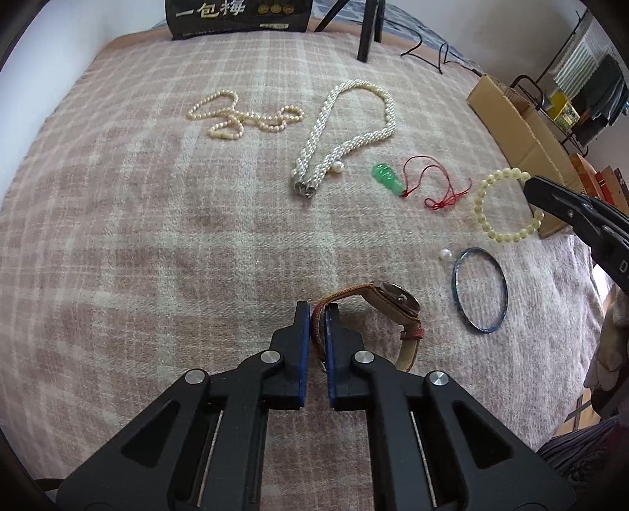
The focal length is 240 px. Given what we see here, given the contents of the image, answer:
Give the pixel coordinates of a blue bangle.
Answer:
(477,291)

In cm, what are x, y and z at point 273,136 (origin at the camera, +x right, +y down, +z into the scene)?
(-3.1, -8.5, 17.0)

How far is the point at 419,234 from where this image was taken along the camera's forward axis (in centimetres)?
15.9

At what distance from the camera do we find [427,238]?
0.159 m

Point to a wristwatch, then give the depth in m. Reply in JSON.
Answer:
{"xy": [397, 300], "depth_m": 0.118}

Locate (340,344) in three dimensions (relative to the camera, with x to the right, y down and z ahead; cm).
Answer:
(0.9, 3.5, 8.3)

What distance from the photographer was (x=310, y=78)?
0.212 meters

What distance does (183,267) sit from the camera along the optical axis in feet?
0.407

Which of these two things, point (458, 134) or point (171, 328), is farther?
point (458, 134)

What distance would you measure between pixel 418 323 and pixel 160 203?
172mm

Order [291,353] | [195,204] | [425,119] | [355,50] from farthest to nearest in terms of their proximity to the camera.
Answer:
1. [355,50]
2. [425,119]
3. [195,204]
4. [291,353]

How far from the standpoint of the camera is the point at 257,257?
0.441ft

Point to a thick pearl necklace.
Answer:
(346, 130)

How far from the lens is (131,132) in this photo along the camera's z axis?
149 millimetres

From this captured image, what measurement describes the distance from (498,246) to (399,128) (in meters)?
0.144

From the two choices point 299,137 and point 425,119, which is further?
point 425,119

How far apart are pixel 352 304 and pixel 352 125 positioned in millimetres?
149

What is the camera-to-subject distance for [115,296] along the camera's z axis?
10.8 cm

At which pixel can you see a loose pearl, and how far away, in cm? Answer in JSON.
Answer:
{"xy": [445, 253], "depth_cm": 15.2}

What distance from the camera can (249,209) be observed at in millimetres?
144

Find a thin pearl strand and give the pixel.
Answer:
[240, 116]

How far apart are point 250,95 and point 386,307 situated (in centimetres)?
20.8

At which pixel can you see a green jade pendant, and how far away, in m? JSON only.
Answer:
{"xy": [385, 177], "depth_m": 0.171}
